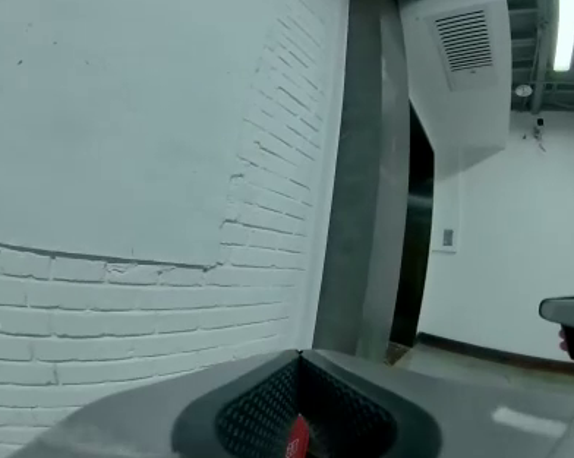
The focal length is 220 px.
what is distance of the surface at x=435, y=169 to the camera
Measured from the camera, the surface at x=435, y=169 is 252.7 cm away.
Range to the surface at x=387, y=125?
The estimated depth of the surface at x=387, y=125 from the camera is 82.2 cm.
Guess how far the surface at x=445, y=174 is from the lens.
The distance from the camera to the surface at x=445, y=174 is 243.9 cm.
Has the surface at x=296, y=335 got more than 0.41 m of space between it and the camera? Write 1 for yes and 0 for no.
1
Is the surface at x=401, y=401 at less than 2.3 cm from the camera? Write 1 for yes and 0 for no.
0
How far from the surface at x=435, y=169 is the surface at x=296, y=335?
The surface at x=296, y=335 and the surface at x=435, y=169 sit about 282.9 cm from each other.
